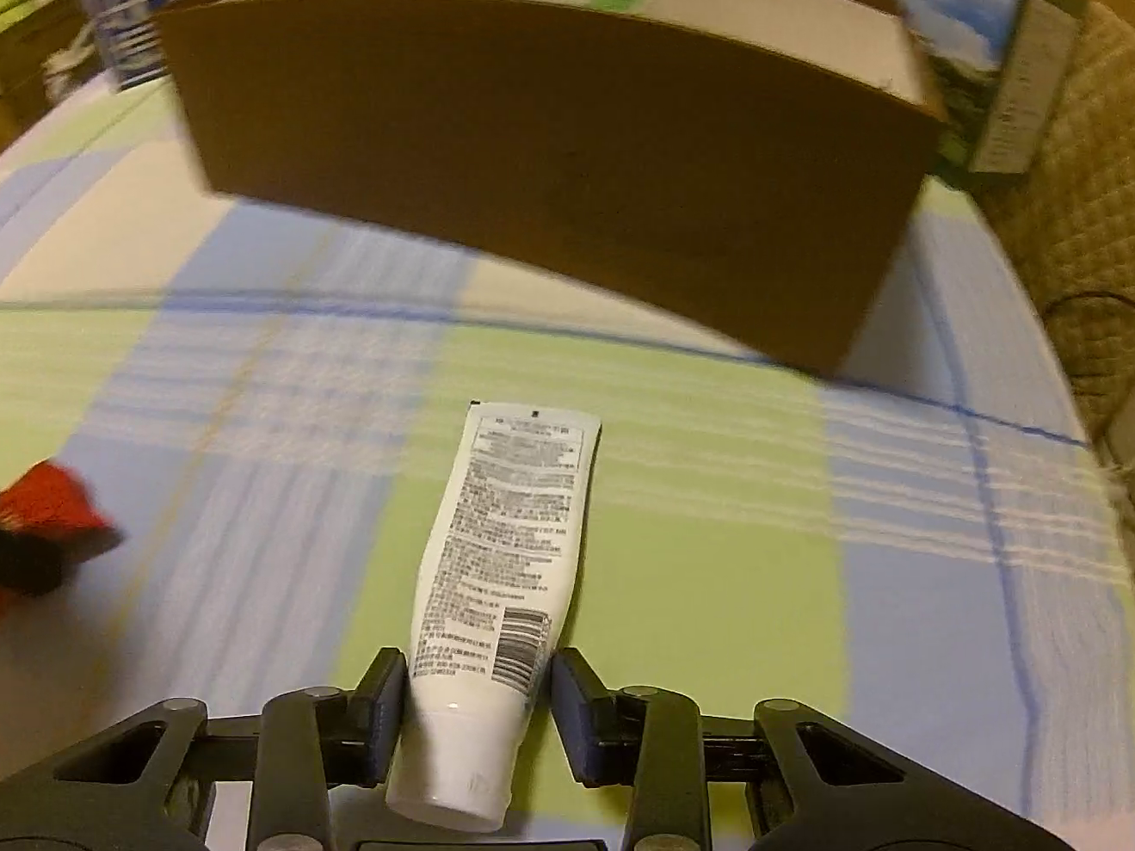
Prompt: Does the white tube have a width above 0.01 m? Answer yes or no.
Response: yes

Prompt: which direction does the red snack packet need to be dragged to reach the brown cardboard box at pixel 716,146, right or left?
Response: right

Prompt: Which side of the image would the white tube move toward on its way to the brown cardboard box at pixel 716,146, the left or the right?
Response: right

